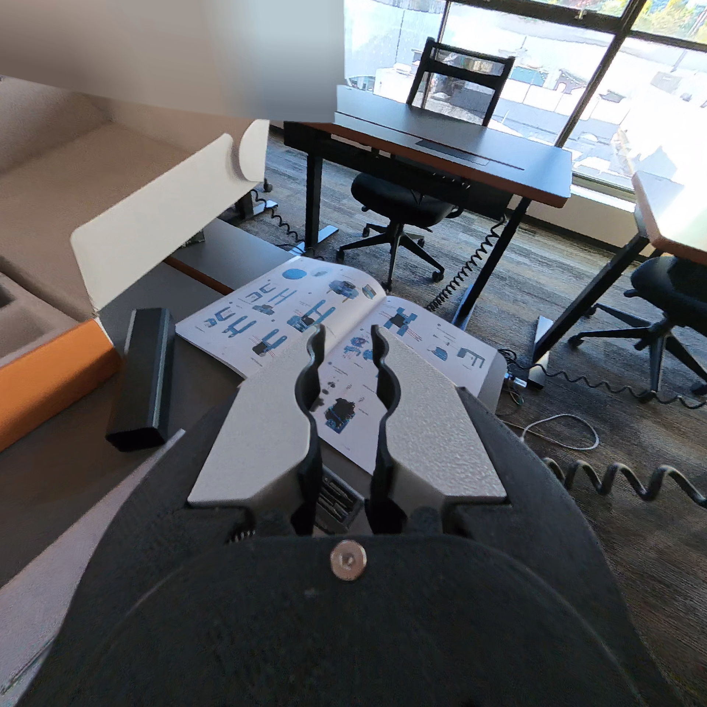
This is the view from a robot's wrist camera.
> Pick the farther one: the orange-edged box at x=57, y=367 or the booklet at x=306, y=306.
booklet
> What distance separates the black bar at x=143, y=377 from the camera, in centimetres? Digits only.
32.5
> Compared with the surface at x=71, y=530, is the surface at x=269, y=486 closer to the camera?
yes
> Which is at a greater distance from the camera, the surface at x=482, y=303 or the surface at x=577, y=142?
surface at x=577, y=142
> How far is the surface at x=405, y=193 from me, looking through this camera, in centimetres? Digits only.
147.3
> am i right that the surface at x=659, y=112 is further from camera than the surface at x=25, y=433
yes
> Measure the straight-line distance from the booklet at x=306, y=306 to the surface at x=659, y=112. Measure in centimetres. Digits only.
325.2
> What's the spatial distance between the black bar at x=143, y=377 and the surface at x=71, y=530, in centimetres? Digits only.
14.6
